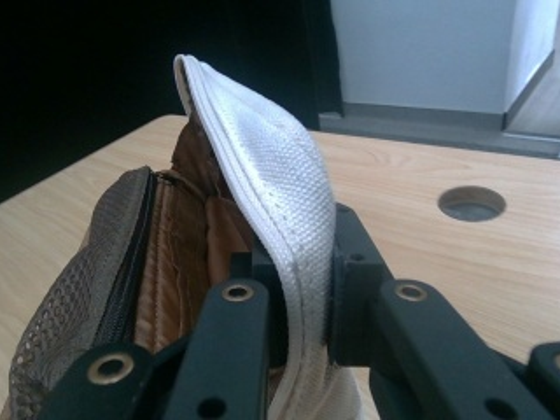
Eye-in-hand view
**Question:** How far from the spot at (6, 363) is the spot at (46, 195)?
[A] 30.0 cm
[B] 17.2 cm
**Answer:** A

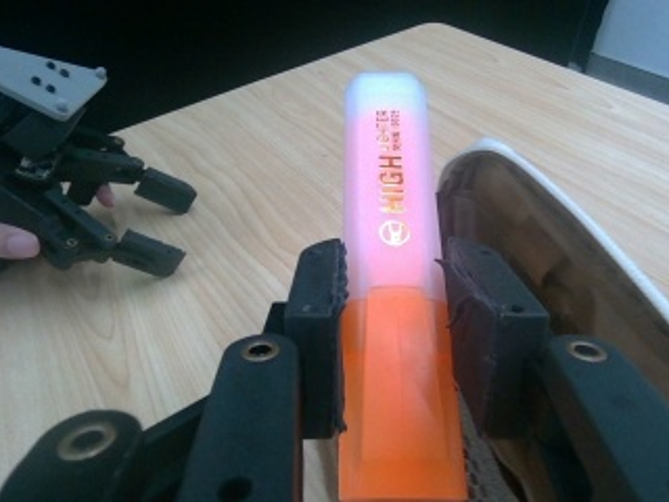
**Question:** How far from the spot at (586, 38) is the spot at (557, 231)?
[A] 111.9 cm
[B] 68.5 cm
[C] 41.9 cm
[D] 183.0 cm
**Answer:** D

